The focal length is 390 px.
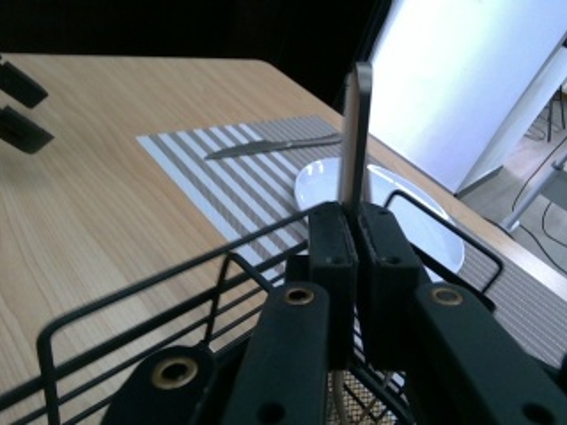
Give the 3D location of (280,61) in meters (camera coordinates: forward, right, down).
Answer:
(1.630, -0.008, -0.640)

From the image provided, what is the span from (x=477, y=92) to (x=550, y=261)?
862 millimetres

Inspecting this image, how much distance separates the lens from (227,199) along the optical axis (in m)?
0.389

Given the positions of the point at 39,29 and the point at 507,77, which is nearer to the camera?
the point at 39,29

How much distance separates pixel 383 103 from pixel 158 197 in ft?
5.765

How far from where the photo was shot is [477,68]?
155.7 cm

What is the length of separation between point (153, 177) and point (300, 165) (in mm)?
177

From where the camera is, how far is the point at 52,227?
1.000ft

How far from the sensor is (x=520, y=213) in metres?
1.704

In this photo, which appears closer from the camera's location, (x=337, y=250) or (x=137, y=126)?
(x=337, y=250)

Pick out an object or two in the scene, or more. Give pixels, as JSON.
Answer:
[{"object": "slim metal utensil", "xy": [353, 133]}]

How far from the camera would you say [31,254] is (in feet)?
0.925

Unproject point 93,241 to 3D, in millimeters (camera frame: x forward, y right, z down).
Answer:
(304, -144, 22)

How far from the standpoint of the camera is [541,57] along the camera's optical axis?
1.395 metres

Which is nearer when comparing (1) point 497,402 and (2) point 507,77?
(1) point 497,402

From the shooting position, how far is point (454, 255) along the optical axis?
40.4 cm

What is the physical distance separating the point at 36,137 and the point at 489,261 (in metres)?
0.470

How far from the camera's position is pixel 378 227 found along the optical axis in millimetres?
90
